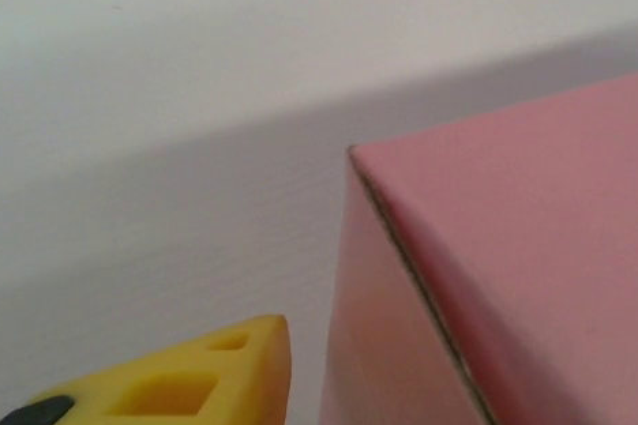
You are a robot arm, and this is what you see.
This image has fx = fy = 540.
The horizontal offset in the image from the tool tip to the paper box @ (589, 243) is 2 cm right.
